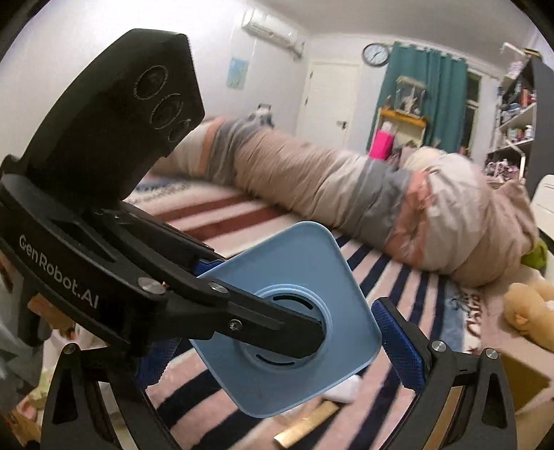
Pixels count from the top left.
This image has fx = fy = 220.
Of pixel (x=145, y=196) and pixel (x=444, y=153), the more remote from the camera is pixel (x=444, y=153).
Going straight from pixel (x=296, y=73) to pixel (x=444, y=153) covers 2.5m.
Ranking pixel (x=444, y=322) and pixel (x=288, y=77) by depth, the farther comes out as pixel (x=288, y=77).
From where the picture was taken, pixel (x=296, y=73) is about 2.8m away.
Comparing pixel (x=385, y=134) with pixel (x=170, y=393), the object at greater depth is pixel (x=385, y=134).
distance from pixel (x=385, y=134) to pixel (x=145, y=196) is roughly 2.5m
